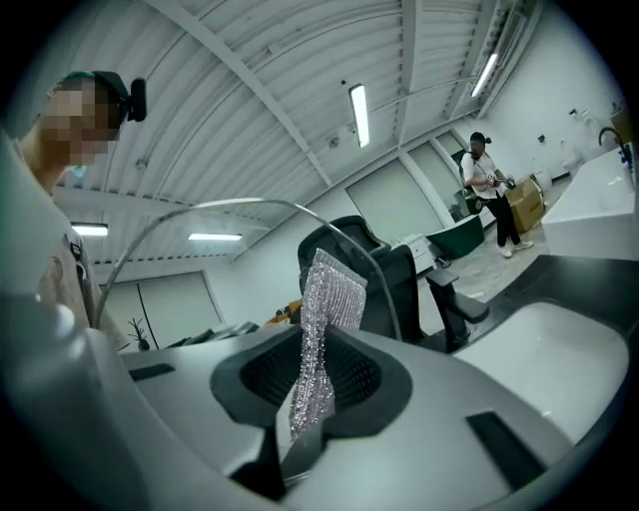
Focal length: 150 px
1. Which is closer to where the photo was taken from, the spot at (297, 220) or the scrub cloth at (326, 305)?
the scrub cloth at (326, 305)
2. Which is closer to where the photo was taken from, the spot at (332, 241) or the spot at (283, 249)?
the spot at (332, 241)
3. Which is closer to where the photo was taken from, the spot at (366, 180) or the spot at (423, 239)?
the spot at (423, 239)
